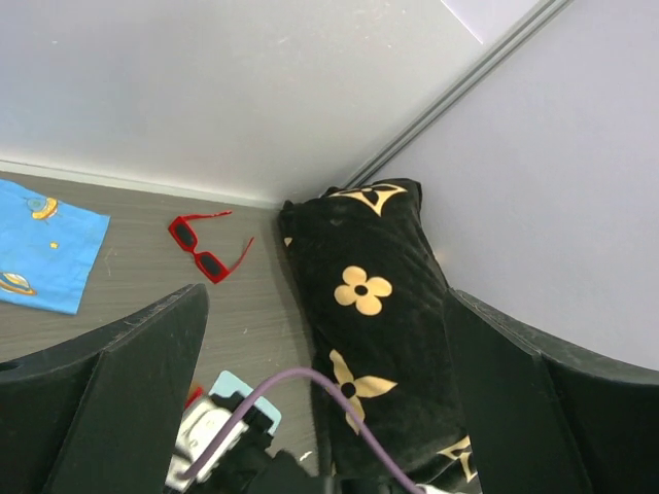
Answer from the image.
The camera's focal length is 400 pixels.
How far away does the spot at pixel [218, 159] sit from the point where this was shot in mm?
830
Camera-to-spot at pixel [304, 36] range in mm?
661
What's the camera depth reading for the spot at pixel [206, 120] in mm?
734
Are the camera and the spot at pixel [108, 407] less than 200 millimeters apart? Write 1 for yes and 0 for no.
1
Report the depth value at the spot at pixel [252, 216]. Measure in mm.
956
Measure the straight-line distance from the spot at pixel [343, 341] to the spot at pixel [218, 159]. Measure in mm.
446
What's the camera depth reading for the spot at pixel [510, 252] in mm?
822
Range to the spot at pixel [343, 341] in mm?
772
